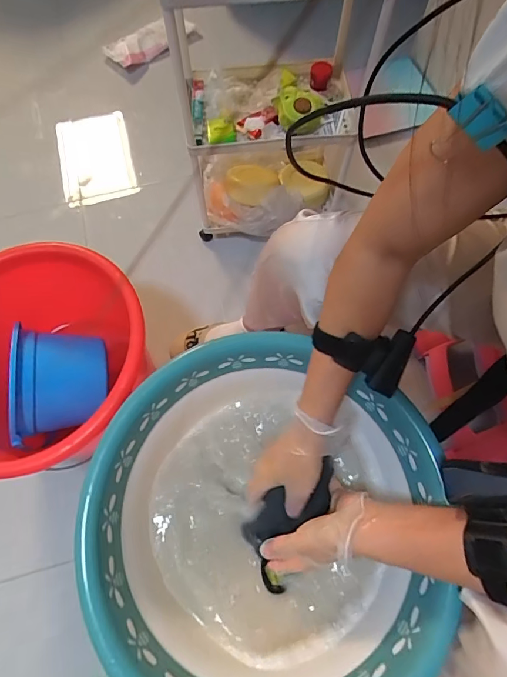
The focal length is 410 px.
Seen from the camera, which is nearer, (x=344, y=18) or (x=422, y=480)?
(x=422, y=480)

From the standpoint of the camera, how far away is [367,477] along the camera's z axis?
1.753ft

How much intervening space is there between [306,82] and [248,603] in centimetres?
91.1

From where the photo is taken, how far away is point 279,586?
51.3 centimetres

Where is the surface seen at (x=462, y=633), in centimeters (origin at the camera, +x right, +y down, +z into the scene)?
(18.2, 25.5, 38.8)

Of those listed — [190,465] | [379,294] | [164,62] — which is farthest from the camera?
[164,62]

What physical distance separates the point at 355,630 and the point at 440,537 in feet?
0.57

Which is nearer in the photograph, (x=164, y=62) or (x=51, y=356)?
(x=51, y=356)

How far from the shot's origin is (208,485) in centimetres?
55.1

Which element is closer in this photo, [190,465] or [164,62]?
[190,465]

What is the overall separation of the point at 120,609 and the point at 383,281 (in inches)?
16.04

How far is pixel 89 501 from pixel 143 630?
136mm

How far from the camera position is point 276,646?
479 millimetres

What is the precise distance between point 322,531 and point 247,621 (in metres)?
0.16

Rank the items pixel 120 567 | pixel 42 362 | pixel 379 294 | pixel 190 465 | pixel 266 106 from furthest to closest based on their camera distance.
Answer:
pixel 266 106, pixel 42 362, pixel 190 465, pixel 120 567, pixel 379 294

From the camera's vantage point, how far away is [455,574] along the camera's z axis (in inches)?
14.56

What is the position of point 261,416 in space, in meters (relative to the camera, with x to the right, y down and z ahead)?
(0.010, 0.103, 0.572)

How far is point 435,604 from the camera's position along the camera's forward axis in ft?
1.35

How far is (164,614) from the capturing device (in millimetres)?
480

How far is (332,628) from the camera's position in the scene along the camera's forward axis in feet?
1.58

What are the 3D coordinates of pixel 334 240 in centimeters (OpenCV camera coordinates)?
(8.7, -10.6, 44.3)

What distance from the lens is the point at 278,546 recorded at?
0.46 metres

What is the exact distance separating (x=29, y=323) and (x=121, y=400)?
296 mm
